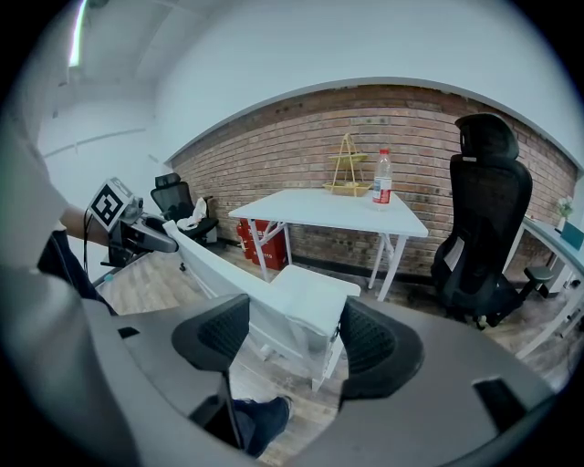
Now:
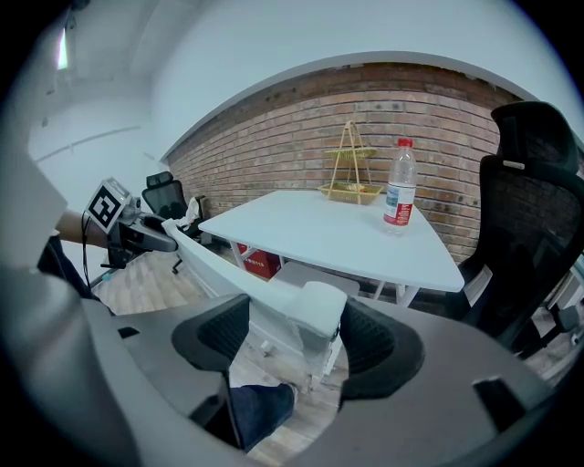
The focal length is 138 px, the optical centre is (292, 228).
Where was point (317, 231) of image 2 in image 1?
[328, 211]
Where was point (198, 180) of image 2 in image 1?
[205, 181]
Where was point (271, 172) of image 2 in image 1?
[279, 174]
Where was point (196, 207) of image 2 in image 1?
[204, 207]
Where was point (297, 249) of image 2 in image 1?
[319, 219]
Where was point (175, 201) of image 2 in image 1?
[183, 201]
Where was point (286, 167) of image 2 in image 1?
[293, 169]
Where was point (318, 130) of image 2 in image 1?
[320, 140]
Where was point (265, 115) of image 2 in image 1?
[274, 125]
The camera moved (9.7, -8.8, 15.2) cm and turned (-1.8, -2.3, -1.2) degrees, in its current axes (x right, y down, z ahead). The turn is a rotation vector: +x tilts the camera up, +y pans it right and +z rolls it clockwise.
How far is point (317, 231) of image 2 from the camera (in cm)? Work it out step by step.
In image 1: (328, 211)
Lens distortion: small
Corrected for the turn = (328, 211) rotated by (1.8, 2.3, 1.2) degrees = (335, 207)
Disparity in y = 207 - 231 = -24 px
Pixels from centre = 207 - 228 = -21 px
Depth = (focal length * move down - pixels from centre * move ahead) / disparity = (138 * (-8.8) - (-21) * 15.2) / (-24) = (-1214.4 - (-319.2)) / (-24) = -895.2 / (-24) = 37.3 cm
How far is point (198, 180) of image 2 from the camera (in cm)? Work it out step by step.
In image 1: (205, 181)
Lens distortion: too large to triangulate
Depth by eye: about 145.4 cm
